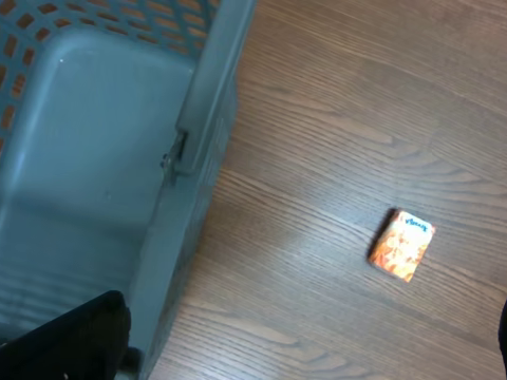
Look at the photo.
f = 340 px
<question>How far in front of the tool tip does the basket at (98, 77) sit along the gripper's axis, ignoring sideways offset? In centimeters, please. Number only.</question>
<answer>35.4</answer>
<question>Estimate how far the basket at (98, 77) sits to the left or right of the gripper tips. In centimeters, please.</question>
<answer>left 23.9</answer>
